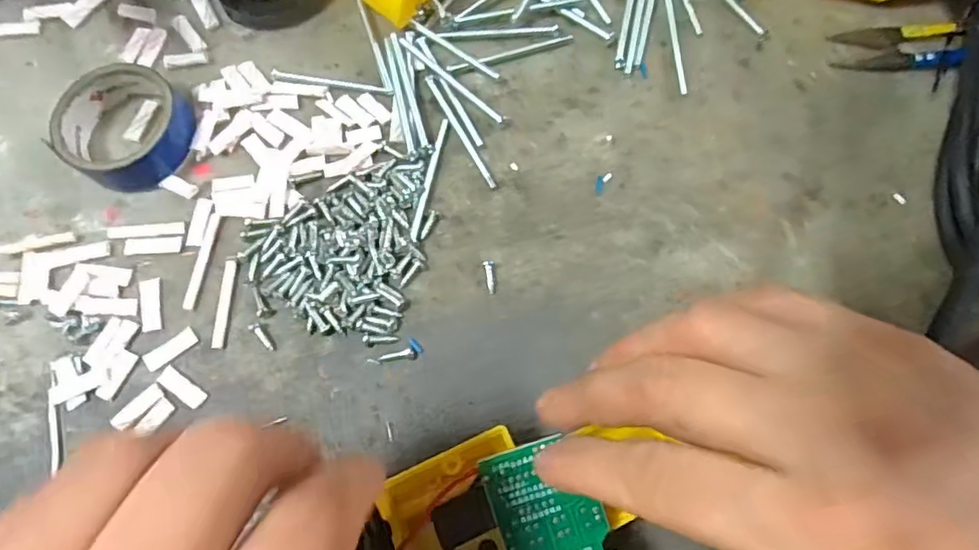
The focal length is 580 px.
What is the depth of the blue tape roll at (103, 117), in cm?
25.2
